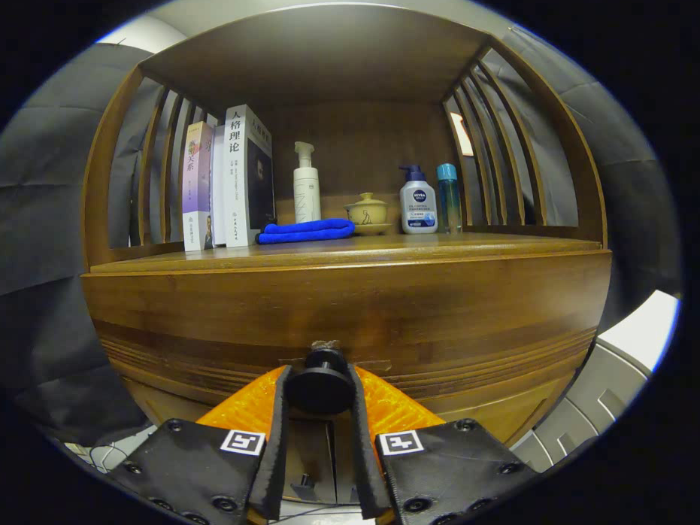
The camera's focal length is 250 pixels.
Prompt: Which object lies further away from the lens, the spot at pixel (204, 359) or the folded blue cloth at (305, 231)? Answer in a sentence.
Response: Of the spot at pixel (204, 359) and the folded blue cloth at (305, 231), the camera is farther from the folded blue cloth at (305, 231).

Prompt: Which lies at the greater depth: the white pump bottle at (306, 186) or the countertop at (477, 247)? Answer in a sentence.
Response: Between the countertop at (477, 247) and the white pump bottle at (306, 186), the one that lies farther from the camera is the white pump bottle.

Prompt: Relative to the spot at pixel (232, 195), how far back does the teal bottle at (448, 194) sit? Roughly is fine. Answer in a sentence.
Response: Subtracting the depth of the spot at pixel (232, 195) from that of the teal bottle at (448, 194) gives 0.09 m.

